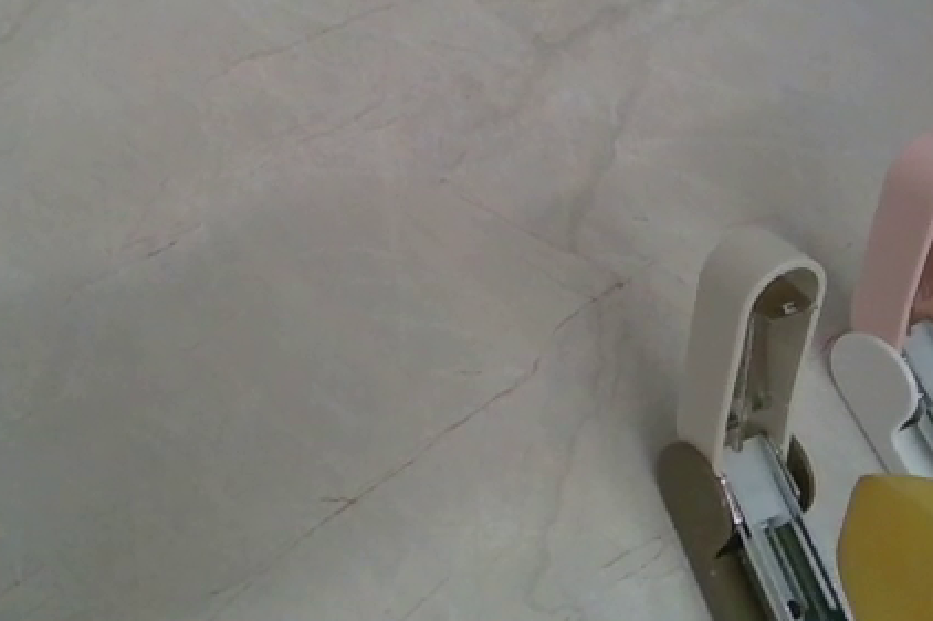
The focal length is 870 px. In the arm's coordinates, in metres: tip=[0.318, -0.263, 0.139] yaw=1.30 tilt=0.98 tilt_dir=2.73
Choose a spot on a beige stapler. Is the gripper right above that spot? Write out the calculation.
Beige stapler: at (763, 493)
Going straight down, the gripper lands at: (299, 606)
Gap right in the picture ≈ 0.107 m
Gap up in the picture ≈ 0.023 m
Picture right, in the arm's axes = (cos(yaw), sin(yaw)) = (cos(1.30), sin(1.30)) = (0.267, 0.964)
Picture up, in the arm's axes = (-sin(yaw), cos(yaw)) = (-0.964, 0.267)
Move = gap right * picture right + gap up * picture up = 0.107 * (0.267, 0.964) + 0.023 * (-0.964, 0.267) = (0.006, 0.109) m
New position = tip + move = (0.318, -0.263) + (0.006, 0.109) = (0.324, -0.154) m
Length of the move = sqrt(0.006^2 + 0.109^2) = 0.109 m
Lined up (within 0.02 m)? 0.109 >= 0.02, so no
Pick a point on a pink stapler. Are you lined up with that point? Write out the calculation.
Pink stapler: at (927, 328)
Going straight down, the gripper lands at: (299, 606)
Gap right in the picture ≈ 0.163 m
Gap up in the picture ≈ 0.067 m
Picture right, in the arm's axes = (cos(yaw), sin(yaw)) = (cos(1.30), sin(1.30)) = (0.267, 0.964)
Picture up, in the arm's axes = (-sin(yaw), cos(yaw)) = (-0.964, 0.267)
Move = gap right * picture right + gap up * picture up = 0.163 * (0.267, 0.964) + 0.067 * (-0.964, 0.267) = (-0.021, 0.175) m
New position = tip + move = (0.318, -0.263) + (-0.021, 0.175) = (0.297, -0.088) m
Length of the move = sqrt((-0.021)^2 + 0.175^2) = 0.176 m
Lined up (within 0.02 m)? 0.176 >= 0.02, so no
